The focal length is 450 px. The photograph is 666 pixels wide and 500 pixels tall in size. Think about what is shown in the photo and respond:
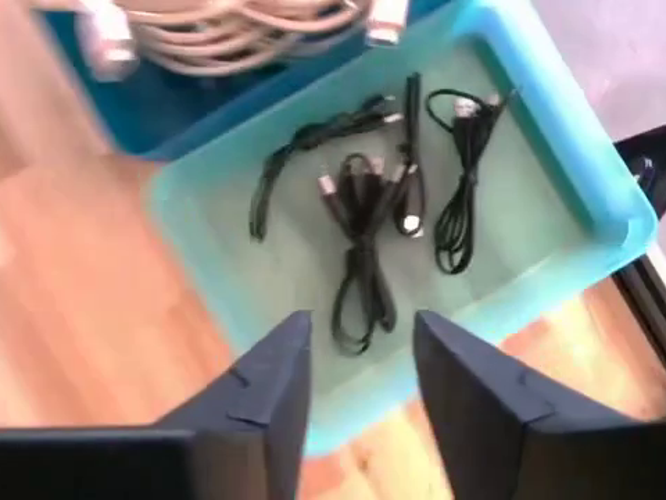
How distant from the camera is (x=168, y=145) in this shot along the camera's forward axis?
0.254 m

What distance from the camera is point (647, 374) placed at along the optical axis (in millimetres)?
337

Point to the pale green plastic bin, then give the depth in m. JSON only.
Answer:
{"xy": [607, 209], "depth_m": 0.303}

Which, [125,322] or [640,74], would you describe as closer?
[125,322]

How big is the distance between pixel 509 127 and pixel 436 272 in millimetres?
120

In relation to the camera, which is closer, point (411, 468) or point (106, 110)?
point (106, 110)

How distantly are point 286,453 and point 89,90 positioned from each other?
260 mm

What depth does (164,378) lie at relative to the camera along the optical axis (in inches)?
12.59

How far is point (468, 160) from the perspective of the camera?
0.315m

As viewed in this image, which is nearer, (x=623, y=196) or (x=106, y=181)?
(x=623, y=196)

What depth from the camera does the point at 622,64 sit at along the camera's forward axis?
1.140 metres

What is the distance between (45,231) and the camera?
0.315 meters

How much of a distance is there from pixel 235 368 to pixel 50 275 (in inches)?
11.94

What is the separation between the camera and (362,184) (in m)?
0.309

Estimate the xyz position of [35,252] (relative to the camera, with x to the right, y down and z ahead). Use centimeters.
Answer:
(-21.2, 0.1, 31.4)

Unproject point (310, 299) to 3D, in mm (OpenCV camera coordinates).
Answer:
(-16, 36, 326)

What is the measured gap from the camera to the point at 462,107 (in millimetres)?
321

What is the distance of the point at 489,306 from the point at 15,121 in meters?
0.365
